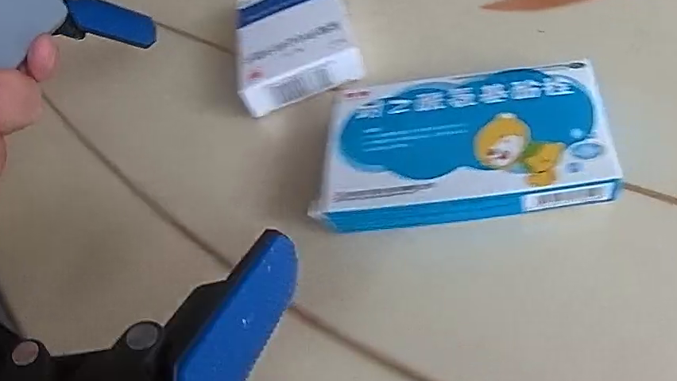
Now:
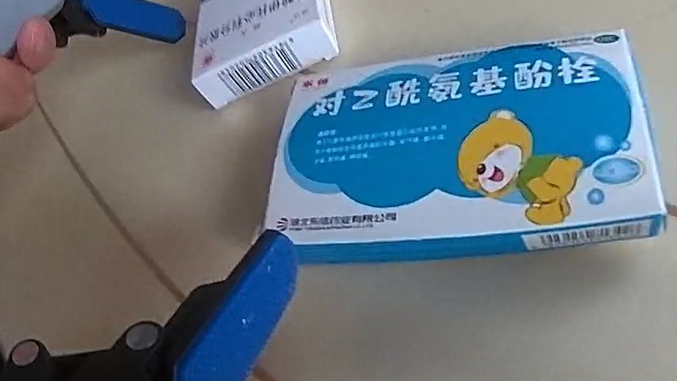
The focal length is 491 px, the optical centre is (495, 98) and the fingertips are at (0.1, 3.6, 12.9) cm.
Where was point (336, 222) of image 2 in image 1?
[384, 192]
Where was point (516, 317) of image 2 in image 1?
[518, 260]
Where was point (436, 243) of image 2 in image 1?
[460, 203]
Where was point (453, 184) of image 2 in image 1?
[472, 162]
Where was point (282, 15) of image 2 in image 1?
[320, 42]
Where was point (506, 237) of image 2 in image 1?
[512, 196]
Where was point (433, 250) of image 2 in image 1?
[456, 209]
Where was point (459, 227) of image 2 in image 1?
[478, 190]
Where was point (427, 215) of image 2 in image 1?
[455, 183]
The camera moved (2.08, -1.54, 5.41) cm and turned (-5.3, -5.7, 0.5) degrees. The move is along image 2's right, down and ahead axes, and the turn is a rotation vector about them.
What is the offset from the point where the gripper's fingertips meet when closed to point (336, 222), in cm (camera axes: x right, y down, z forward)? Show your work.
Same point in image 1: (384, 192)
Lens distortion: small
Corrected for the turn = (384, 192) rotated by (5.3, 5.7, -0.5) degrees = (436, 145)
Parallax in x = 436 − 336 = 100 px
Pixels from centre = 436 − 495 = -59 px
Depth = (focal length × move right − pixels from centre × move ahead) / parallax = (491 × 2.08 − (-59) × 5.41) / 100 = (1021.28 − (-319.19)) / 100 = 1340.47 / 100 = 13.4 cm
Right of the camera ≈ -4.6 cm
Down from the camera ≈ 3.6 cm
From the fingertips = (right, down, depth) − fingertips = (-4.6, 3.6, 13.4) − (0.1, 3.6, 12.9) = (-4.7, 0.0, 0.5) cm
If I closed now, would that point be between the fingertips? maybe
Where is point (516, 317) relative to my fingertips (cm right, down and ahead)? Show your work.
Same point in image 1: (518, 260)
Lens distortion: too large to triangulate
Depth by eye ≈ 12.2 cm
Right of the camera ≈ 0.6 cm
Down from the camera ≈ 5.9 cm
From the fingertips = (right, down, depth) − fingertips = (0.6, 5.9, 12.2) − (0.1, 3.6, 12.9) = (0.5, 2.3, -0.7) cm
If I closed now, would that point be between the fingertips? no
